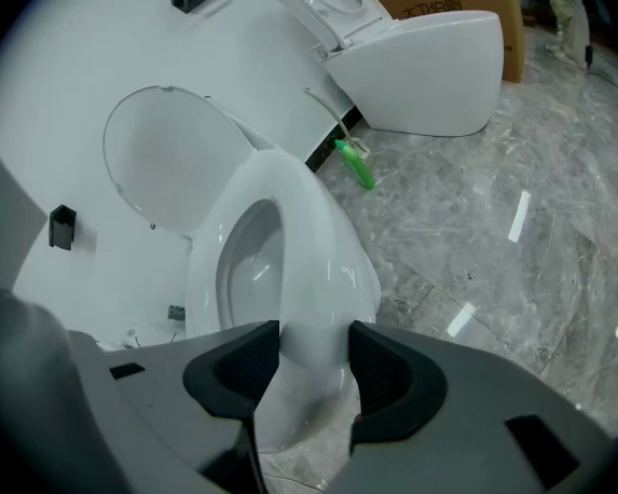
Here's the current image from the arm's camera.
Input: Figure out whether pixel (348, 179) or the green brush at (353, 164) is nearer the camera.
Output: green brush at (353, 164)
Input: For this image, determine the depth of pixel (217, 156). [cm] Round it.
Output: 34
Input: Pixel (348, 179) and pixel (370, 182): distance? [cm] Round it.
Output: 15
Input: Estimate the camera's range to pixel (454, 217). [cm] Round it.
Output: 38
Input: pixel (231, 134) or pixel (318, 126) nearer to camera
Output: pixel (231, 134)
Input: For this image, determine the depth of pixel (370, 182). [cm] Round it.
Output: 59
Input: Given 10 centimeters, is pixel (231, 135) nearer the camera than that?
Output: No.
